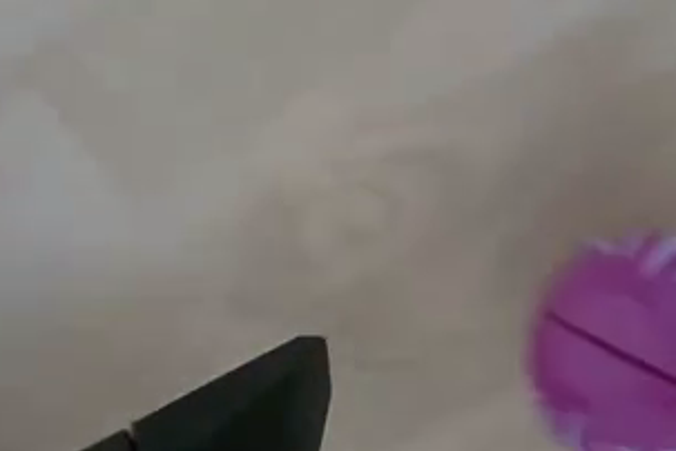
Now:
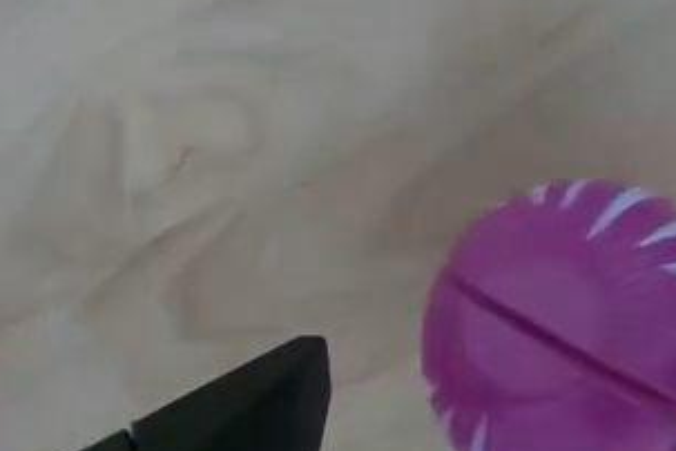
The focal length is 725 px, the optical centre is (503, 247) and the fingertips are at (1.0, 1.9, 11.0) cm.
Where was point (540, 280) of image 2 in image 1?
[609, 310]
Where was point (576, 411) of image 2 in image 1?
[643, 406]
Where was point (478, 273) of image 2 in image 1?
[563, 307]
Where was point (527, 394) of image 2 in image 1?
[604, 392]
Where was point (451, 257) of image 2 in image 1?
[544, 297]
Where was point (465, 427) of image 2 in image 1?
[564, 423]
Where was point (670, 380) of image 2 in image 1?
out of view
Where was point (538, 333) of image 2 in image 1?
[610, 348]
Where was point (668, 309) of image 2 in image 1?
out of view
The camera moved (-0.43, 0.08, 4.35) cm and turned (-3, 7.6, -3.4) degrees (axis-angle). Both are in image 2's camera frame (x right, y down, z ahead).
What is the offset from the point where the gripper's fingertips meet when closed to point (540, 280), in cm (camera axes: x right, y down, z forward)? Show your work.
Same point in image 1: (609, 310)
Lens distortion: small
Corrected for the turn = (609, 310) rotated by (3, -7.6, 3.4) degrees = (509, 275)
Disparity in x = 509 - 540 = -31 px
Pixels from centre = 509 - 503 = 6 px
Depth = (focal length * move right - pixels from centre * move ahead) / disparity = (725 * (-0.43) - 6 * 4.35) / (-31) = (-311.75 - 26.1) / (-31) = -337.85 / (-31) = 10.9 cm
Right of the camera = (x - centre x) * depth / focal length = (540 - 503) * 10.9 / 725 = 0.6 cm
Down from the camera = (y - centre y) * depth / focal length = (280 - 247) * 10.9 / 725 = 0.5 cm
From the fingertips = (right, down, depth) - fingertips = (0.6, 0.5, 10.9) - (1.0, 1.9, 11.0) = (-0.4, -1.4, -0.1) cm
Would the fingertips close on that exact spot? maybe
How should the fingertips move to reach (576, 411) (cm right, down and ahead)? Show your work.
Same point in image 1: (643, 406)
Lens distortion: small
Corrected for the turn = (643, 406) rotated by (3, -7.6, 3.4) degrees = (536, 369)
Disparity in y = 369 - 411 = -42 px
Pixels from centre = 369 - 247 = 122 px
Depth = (focal length * move down - pixels from centre * move ahead) / disparity = (725 * 0.08 - 122 * 4.35) / (-42) = (58 - 530.7) / (-42) = -472.7 / (-42) = 11.3 cm
Right of the camera = (x - centre x) * depth / focal length = (576 - 503) * 11.3 / 725 = 1.1 cm
Down from the camera = (y - centre y) * depth / focal length = (411 - 247) * 11.3 / 725 = 2.6 cm
From the fingertips = (right, down, depth) - fingertips = (1.1, 2.6, 11.3) - (1.0, 1.9, 11.0) = (0.1, 0.7, 0.3) cm
Would the fingertips close on that exact spot? yes
